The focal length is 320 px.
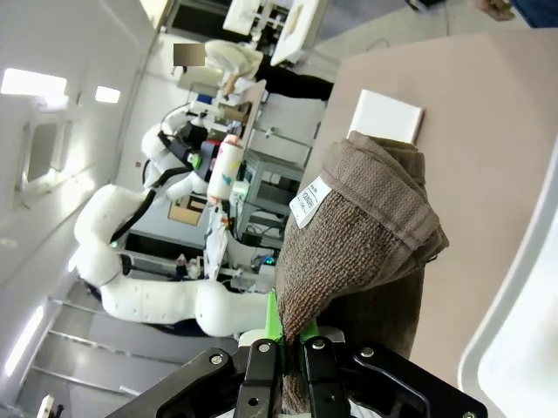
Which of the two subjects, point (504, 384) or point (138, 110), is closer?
point (504, 384)

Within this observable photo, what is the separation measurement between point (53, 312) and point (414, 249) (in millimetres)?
4570

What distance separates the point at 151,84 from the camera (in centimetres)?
476.3

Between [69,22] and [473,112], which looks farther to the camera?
[69,22]

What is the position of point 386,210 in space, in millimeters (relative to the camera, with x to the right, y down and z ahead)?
(40, -3, 107)

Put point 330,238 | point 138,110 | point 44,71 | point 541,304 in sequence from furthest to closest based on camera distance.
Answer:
point 138,110 → point 44,71 → point 541,304 → point 330,238

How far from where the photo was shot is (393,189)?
10.7 centimetres

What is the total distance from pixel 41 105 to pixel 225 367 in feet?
11.339

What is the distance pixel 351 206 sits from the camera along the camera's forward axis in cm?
11.1

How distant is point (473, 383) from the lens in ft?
0.930

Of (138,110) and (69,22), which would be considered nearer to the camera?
(69,22)

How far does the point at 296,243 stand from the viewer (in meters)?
0.122

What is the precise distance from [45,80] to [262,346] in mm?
3454

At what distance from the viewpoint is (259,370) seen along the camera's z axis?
0.087 meters

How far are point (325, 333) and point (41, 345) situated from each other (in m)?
4.385

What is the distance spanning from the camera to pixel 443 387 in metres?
0.073

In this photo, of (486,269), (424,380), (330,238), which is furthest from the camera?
(486,269)

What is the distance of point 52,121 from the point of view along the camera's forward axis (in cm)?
271.7

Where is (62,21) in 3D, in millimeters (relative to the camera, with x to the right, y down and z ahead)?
(-2095, -1972, 2199)

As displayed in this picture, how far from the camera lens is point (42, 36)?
199.0 cm

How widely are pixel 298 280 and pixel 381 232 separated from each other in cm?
3.4

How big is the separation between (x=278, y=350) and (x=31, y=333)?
4173 mm

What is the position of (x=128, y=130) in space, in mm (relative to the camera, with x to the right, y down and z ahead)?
(-2470, -1526, 4936)
